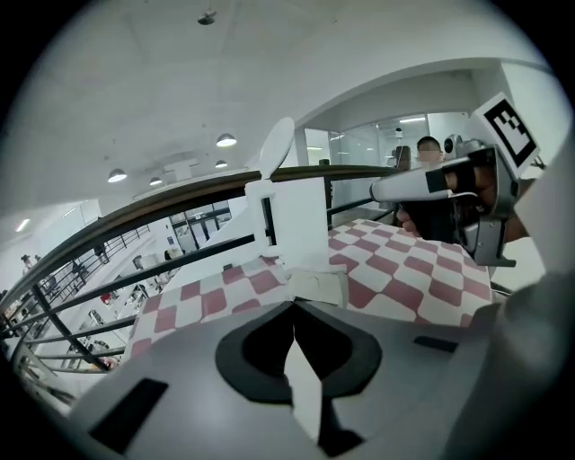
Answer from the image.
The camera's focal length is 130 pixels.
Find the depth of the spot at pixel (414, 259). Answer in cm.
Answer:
31 cm.
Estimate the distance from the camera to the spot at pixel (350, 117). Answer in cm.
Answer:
236 cm.
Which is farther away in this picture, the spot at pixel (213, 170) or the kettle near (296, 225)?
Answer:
The spot at pixel (213, 170).
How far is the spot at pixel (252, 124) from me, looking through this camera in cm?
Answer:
365 cm.
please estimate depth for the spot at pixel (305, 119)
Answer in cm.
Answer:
211 cm.
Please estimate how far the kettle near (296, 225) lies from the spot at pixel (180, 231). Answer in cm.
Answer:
687 cm.
